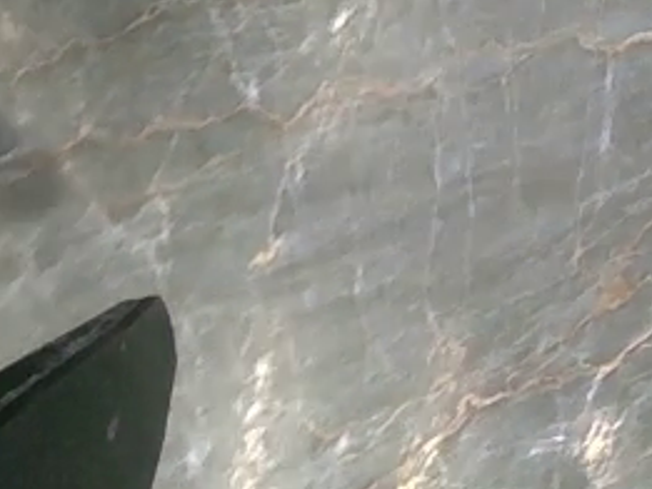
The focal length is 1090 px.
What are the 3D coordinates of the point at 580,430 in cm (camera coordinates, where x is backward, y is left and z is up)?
(-28.8, -6.9, -5.0)

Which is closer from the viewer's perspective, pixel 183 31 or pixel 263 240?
pixel 183 31

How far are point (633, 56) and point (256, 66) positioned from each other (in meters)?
0.09

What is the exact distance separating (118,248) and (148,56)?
32 millimetres

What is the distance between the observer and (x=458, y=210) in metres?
0.21

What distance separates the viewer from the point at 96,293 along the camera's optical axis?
177 mm

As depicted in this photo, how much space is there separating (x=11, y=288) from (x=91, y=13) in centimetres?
4.4

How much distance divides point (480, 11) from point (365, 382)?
8.2 cm

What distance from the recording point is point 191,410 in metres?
0.20

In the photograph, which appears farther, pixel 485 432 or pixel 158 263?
pixel 485 432

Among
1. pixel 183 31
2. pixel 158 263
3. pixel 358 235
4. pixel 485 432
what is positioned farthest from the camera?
pixel 485 432

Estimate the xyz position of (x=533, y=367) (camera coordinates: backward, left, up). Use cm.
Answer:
(-25.8, -5.0, -3.0)

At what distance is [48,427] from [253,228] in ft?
0.26

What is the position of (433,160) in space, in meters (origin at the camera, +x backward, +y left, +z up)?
(-0.202, -0.021, 0.016)

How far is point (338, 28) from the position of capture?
0.570 ft

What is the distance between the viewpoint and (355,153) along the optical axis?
0.625ft

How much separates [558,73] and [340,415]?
0.08 metres

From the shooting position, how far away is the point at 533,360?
25.6 cm

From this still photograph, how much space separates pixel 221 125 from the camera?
17.2 centimetres

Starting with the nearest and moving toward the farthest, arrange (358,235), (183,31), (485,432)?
(183,31), (358,235), (485,432)

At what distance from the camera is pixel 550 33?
200 mm

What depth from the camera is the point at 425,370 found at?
23.6cm

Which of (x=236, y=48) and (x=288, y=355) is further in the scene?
(x=288, y=355)
